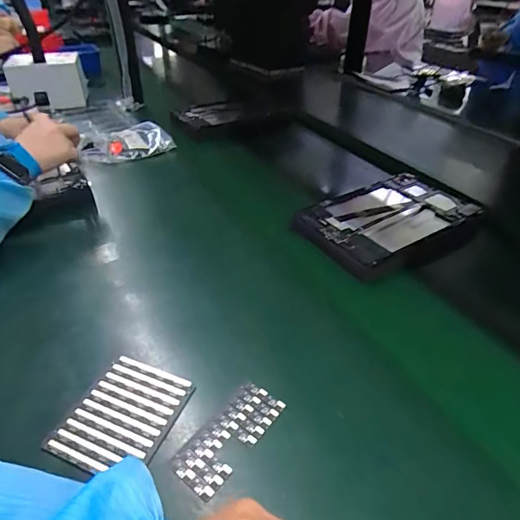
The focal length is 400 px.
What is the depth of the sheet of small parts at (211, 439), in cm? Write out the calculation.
Edge pixels: (264, 389), (185, 485)
True span ≈ 10.4 cm
Span in pixels = sqrt((264 - 185)^2 + (485 - 389)^2) = 124 px
Distance = focal length * true span / span in pixels = 400 * 10.4 / 124 = 33.5 cm
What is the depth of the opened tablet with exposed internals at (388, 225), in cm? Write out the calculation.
Edge pixels: (294, 224), (482, 208)
True span ≈ 27.6 cm
Span in pixels = sqrt((482 - 294)^2 + (224 - 208)^2) = 189 px
Distance = focal length * true span / span in pixels = 400 * 27.6 / 189 = 58.4 cm
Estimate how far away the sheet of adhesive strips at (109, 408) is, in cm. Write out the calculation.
Edge pixels: (152, 366), (84, 471)
True span ≈ 10.9 cm
Span in pixels = sqrt((152 - 84)^2 + (471 - 366)^2) = 125 px
Distance = focal length * true span / span in pixels = 400 * 10.9 / 125 = 34.9 cm
